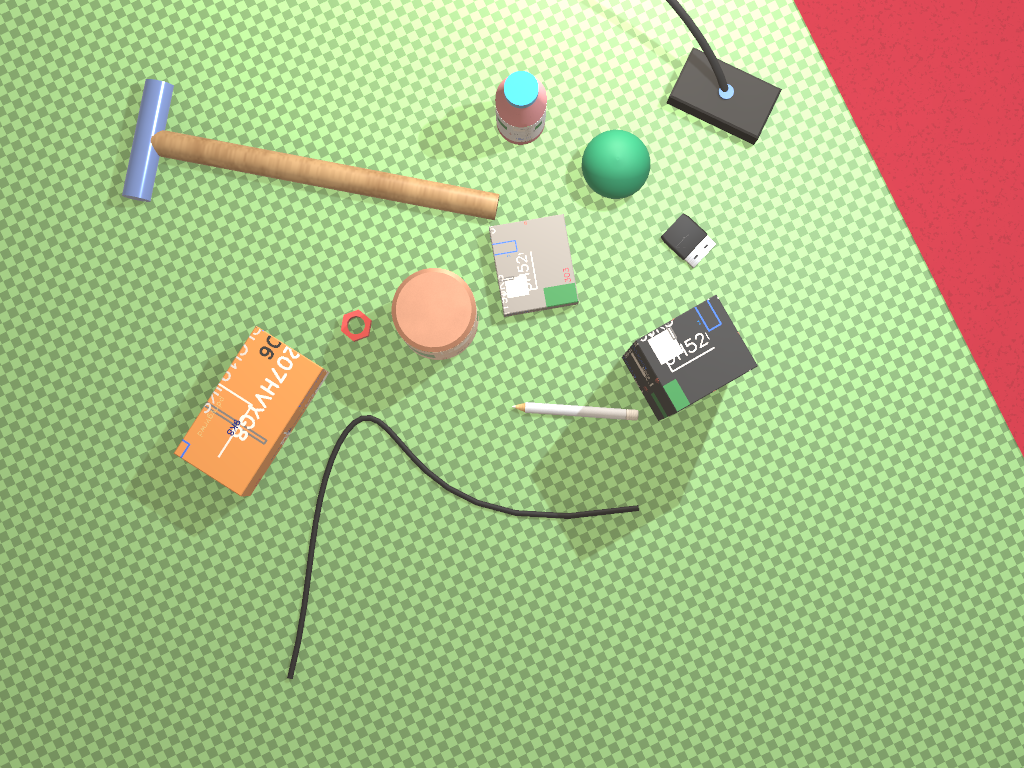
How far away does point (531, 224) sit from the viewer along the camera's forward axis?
175.8 centimetres

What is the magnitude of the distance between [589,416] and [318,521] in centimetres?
26.8

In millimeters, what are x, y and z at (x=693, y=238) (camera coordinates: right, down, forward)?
(168, -135, 1774)

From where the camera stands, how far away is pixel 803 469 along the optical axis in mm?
1772

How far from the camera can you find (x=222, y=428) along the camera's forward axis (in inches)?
67.35

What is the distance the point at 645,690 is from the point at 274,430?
415 millimetres

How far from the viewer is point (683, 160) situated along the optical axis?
178.7cm

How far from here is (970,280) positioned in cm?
271.7

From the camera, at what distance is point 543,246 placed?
69.18 inches

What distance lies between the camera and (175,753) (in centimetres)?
175.9

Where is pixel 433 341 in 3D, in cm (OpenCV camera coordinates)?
(-6.8, -3.7, 166.8)

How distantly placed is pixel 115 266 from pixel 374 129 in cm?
27.3

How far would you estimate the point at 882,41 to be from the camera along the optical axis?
2.736 m

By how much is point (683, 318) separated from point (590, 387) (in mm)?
221
